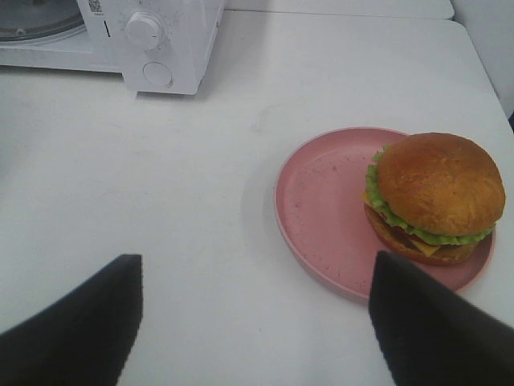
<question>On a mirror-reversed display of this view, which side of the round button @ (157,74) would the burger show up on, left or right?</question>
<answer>left</answer>
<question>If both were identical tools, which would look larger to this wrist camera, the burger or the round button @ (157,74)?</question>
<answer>the burger</answer>
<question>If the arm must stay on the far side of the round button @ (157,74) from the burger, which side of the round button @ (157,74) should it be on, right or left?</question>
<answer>left</answer>
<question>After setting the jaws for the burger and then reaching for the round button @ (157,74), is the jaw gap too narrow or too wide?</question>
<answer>too wide</answer>
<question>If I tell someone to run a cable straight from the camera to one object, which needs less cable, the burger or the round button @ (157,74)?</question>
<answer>the burger</answer>
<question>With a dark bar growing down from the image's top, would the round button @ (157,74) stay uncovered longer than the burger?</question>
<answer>no</answer>
